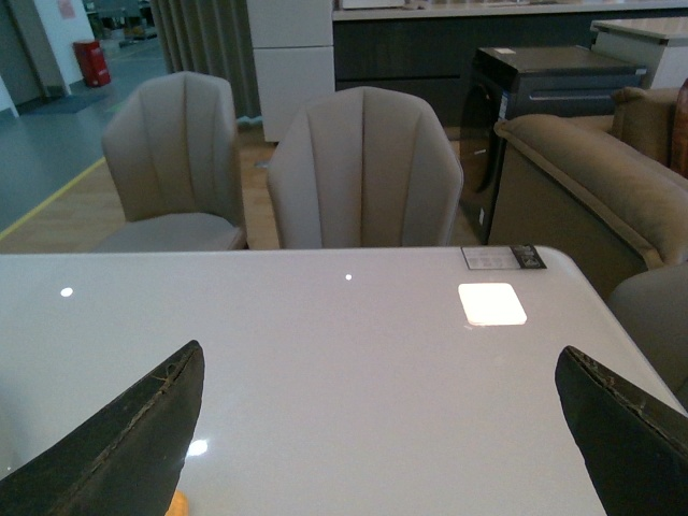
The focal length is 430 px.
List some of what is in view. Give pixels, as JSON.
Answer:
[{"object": "sofa", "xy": [579, 183]}]

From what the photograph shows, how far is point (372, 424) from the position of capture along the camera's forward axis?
20.23 inches

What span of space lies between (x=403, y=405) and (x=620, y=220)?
0.900 metres

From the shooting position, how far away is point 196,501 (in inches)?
17.04

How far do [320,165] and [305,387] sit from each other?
599 mm

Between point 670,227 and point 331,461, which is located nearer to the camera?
point 331,461

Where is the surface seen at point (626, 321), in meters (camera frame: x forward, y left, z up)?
(0.658, -0.437, -0.092)

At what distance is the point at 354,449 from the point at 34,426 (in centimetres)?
38.6

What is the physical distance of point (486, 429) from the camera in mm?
504

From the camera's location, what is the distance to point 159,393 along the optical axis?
0.262 feet

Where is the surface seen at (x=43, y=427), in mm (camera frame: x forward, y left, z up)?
(511, 363, -198)

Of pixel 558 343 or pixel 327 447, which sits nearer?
pixel 327 447

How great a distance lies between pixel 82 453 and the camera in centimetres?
6.6

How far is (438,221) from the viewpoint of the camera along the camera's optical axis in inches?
37.96

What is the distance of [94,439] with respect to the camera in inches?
2.70

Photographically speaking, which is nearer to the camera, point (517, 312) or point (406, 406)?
point (406, 406)

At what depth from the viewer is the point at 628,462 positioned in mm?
78

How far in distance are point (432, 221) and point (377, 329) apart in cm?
40.3
